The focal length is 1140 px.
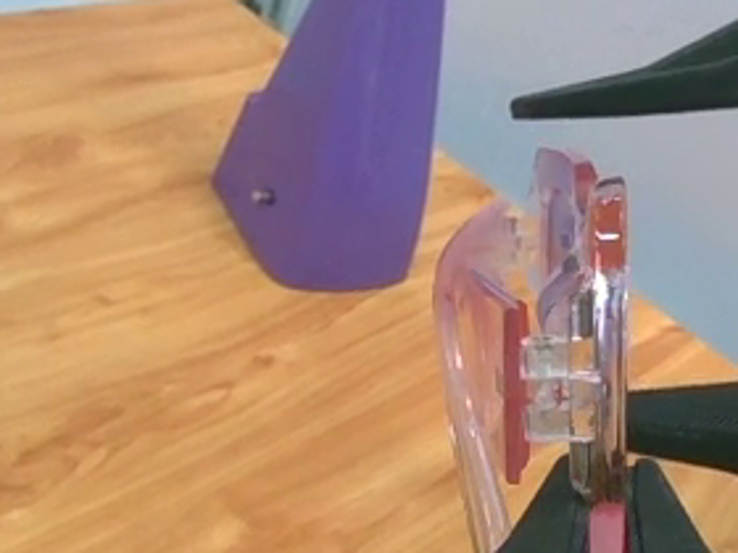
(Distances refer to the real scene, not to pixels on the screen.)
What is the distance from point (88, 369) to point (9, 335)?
3.9cm

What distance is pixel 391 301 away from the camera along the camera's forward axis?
2.198ft

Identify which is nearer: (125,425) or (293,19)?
(125,425)

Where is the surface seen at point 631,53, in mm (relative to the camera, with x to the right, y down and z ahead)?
(179, -151, 764)

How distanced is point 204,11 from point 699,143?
15.12 inches

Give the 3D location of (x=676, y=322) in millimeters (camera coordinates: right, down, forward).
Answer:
(204, 30, 734)

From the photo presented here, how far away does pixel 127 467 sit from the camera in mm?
522

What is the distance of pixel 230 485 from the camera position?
52.8 centimetres

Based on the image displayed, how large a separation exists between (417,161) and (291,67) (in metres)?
0.082

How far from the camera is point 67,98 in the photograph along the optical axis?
745 millimetres

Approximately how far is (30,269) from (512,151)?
0.371 m

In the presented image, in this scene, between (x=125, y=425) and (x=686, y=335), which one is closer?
(x=125, y=425)

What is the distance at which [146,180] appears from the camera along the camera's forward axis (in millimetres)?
700

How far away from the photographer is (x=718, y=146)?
72.7cm

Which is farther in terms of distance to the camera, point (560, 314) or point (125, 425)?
point (125, 425)

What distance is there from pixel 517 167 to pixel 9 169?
0.349m

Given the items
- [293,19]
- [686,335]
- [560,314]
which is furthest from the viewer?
[293,19]

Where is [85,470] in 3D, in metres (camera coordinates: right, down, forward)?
(-0.117, 0.084, 0.516)

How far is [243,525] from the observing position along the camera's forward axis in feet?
1.674

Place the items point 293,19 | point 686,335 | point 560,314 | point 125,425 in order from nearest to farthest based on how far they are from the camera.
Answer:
point 560,314 < point 125,425 < point 686,335 < point 293,19

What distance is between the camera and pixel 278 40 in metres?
0.889

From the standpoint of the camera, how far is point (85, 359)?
1.872 feet

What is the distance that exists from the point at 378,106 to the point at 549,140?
0.250 m
